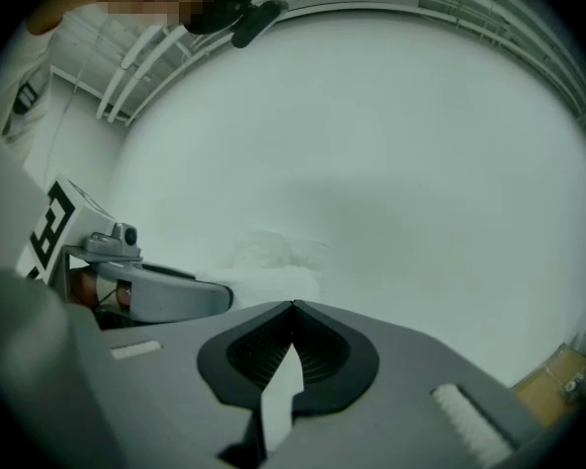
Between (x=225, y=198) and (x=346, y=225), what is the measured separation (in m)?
0.300

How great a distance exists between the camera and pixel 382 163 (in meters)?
0.257

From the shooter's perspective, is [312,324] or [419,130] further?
[419,130]

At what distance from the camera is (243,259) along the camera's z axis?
0.236 metres

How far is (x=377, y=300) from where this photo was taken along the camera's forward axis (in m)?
0.252

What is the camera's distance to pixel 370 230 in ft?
0.863

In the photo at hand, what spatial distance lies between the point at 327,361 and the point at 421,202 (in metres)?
0.310

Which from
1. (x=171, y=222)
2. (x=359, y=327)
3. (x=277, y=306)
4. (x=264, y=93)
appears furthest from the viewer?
(x=171, y=222)

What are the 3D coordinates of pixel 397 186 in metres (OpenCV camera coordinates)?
(0.205, -0.093, 0.248)

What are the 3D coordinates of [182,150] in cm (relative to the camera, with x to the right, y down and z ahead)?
(-44.5, -33.2, 46.5)

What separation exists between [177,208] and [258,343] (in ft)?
1.782

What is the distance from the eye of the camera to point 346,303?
27.0cm

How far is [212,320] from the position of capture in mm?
74

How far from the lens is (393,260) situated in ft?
0.810

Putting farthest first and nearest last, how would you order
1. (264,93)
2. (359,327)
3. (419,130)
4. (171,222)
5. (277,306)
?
(171,222) → (264,93) → (419,130) → (277,306) → (359,327)

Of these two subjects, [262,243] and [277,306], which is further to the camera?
[262,243]

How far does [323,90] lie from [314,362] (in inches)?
20.84

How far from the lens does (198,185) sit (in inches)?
15.94

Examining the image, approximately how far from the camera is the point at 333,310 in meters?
0.091

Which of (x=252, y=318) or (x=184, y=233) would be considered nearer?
(x=252, y=318)

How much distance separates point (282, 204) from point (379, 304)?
28.3cm

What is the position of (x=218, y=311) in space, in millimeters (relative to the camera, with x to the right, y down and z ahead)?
(-61, 64, 108)

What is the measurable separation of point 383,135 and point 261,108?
351mm
